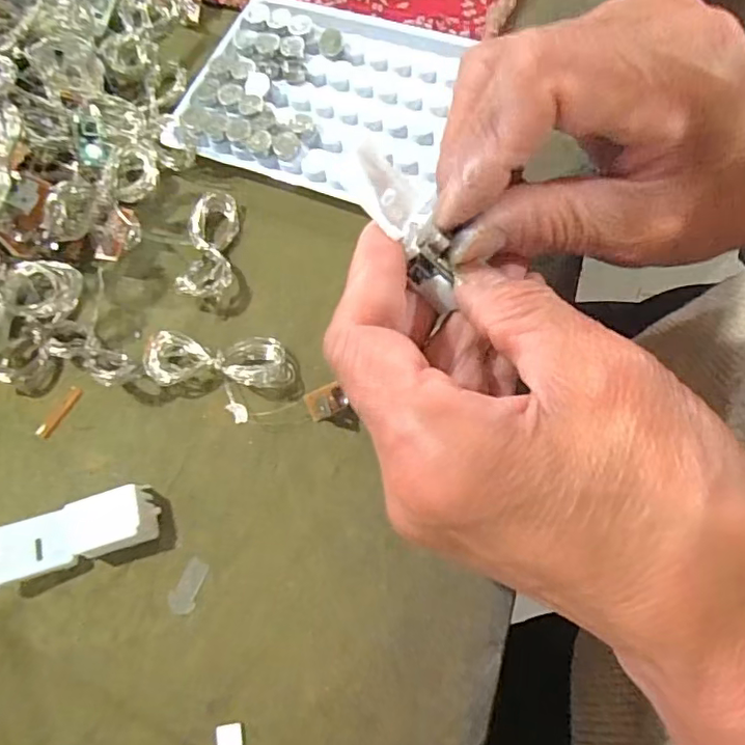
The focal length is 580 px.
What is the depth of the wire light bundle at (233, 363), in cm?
21.1
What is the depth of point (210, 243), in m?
0.225
